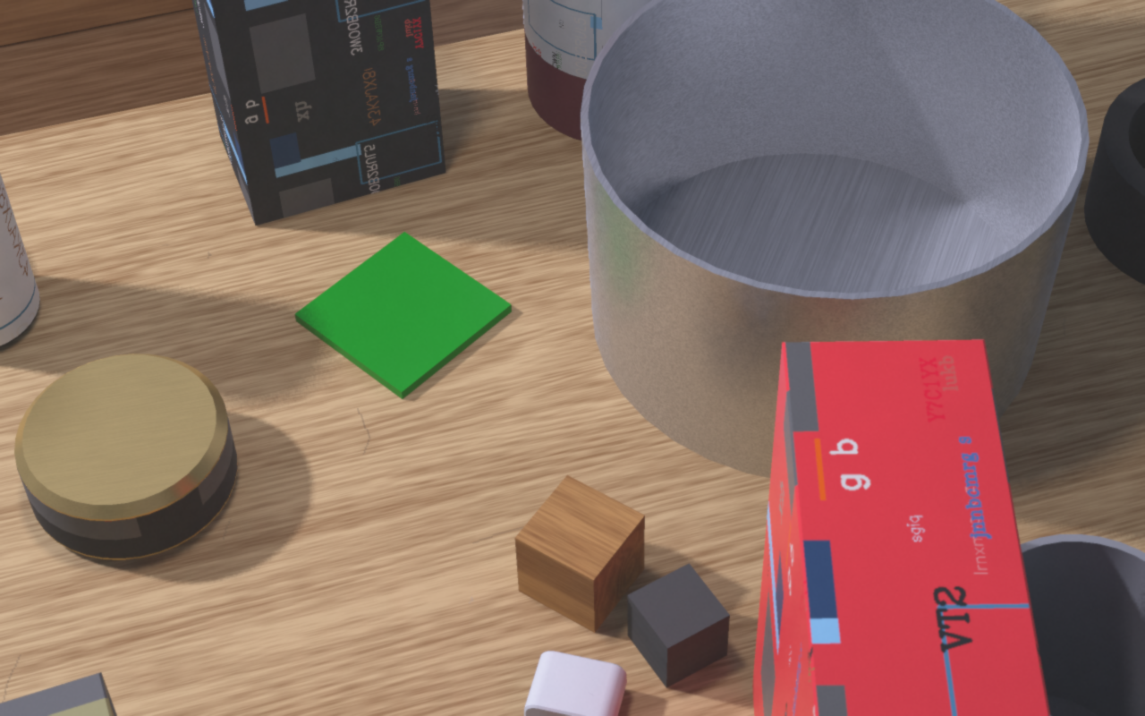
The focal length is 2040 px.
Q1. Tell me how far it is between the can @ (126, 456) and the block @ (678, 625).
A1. About 22.9 centimetres.

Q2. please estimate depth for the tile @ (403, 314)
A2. Depth: 88.9 centimetres.

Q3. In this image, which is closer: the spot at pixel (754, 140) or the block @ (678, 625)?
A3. Looks like the block @ (678, 625).

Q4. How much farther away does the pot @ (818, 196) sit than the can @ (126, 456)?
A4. Looks like 13.0 centimetres.

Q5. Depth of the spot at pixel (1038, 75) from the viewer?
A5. It's 84.0 centimetres away.

